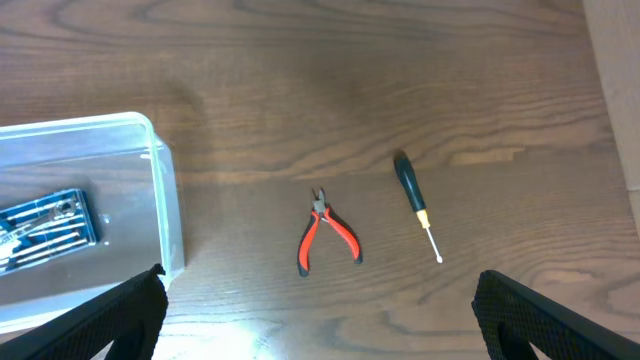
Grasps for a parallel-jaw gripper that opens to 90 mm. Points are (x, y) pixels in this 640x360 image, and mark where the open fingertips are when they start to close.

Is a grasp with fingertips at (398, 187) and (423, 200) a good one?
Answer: No

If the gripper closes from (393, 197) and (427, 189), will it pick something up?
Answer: Yes

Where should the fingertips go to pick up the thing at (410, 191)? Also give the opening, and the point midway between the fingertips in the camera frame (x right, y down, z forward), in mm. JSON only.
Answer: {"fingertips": [[397, 197], [423, 190]], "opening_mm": 39, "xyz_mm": [128, 21, 443]}

